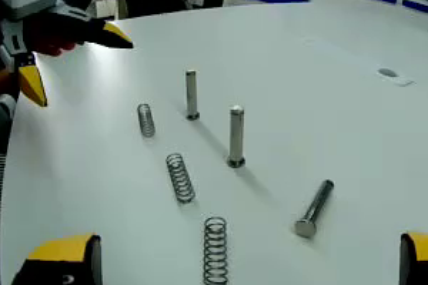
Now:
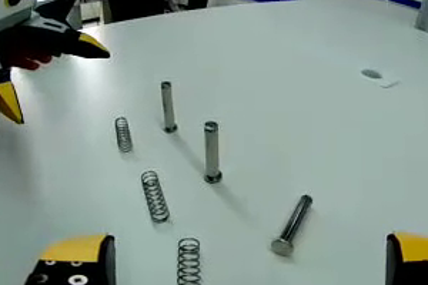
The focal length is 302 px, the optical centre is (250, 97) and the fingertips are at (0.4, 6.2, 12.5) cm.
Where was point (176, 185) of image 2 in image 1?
[200, 169]
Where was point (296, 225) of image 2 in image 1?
[318, 208]
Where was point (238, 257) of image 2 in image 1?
[261, 238]
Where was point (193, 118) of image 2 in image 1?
[215, 108]
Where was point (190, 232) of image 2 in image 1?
[216, 212]
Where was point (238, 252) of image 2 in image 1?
[261, 233]
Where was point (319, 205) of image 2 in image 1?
[339, 190]
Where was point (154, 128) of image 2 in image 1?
[177, 116]
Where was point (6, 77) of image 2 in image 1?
[31, 61]
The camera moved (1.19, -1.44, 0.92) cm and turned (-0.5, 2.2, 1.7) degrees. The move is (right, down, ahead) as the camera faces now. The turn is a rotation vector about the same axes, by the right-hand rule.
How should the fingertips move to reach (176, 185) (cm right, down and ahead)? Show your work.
Same point in image 1: (200, 169)
Lens distortion: too large to triangulate
Estimated depth ~ 25.5 cm
Right of the camera ~ -6.6 cm
Down from the camera ~ 7.8 cm
Offset = (right, down, depth) - fingertips = (-6.6, 7.8, 25.5) - (0.4, 6.2, 12.5) = (-7.0, 1.6, 13.0) cm
Between the fingers? no
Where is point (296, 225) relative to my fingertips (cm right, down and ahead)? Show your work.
Same point in image 1: (318, 208)
Lens distortion: too large to triangulate
Estimated depth ~ 20.9 cm
Right of the camera ~ 3.4 cm
Down from the camera ~ 9.5 cm
Offset = (right, down, depth) - fingertips = (3.4, 9.5, 20.9) - (0.4, 6.2, 12.5) = (3.0, 3.3, 8.4) cm
Between the fingers? no
